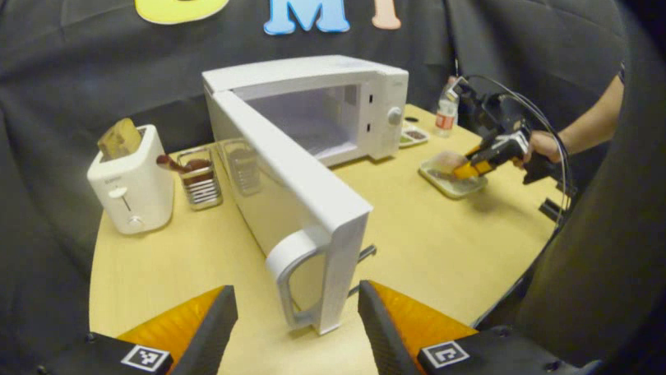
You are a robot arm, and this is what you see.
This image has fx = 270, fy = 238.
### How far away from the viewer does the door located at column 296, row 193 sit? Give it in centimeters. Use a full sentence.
The door located at column 296, row 193 is at a depth of 19.8 cm.

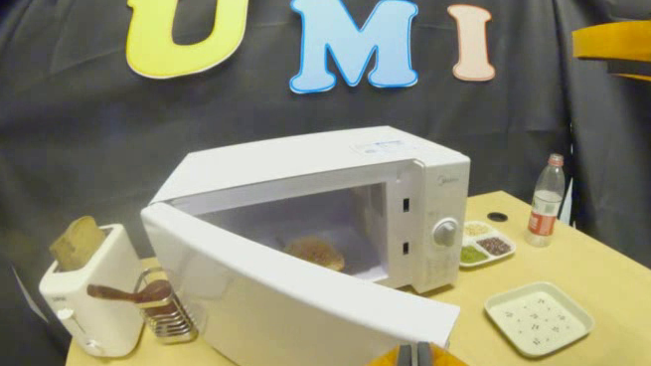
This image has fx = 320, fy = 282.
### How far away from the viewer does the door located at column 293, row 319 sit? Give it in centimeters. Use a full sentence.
The door located at column 293, row 319 is at a depth of 18.8 cm.

